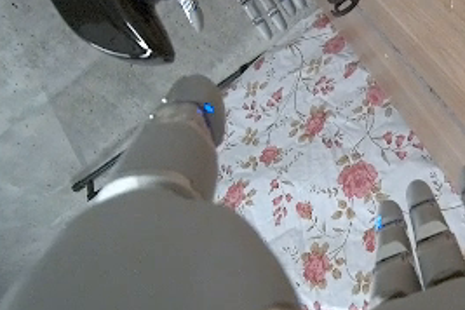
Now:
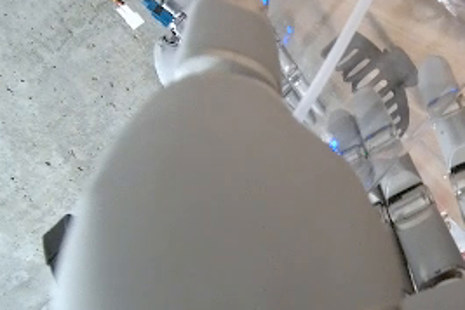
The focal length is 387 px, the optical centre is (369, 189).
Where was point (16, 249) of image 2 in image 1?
out of view
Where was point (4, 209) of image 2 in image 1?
out of view
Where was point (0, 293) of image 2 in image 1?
out of view
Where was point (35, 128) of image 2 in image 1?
out of view
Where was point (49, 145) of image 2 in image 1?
out of view
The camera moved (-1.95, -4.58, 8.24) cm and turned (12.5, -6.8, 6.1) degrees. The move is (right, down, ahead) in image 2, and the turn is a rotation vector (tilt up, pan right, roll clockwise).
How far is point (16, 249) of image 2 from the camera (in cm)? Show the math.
Match in image 1: out of view, so can't triangulate
Depth ~ 89.3 cm
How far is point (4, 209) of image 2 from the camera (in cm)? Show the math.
Match in image 1: out of view, so can't triangulate
Depth ~ 84.1 cm
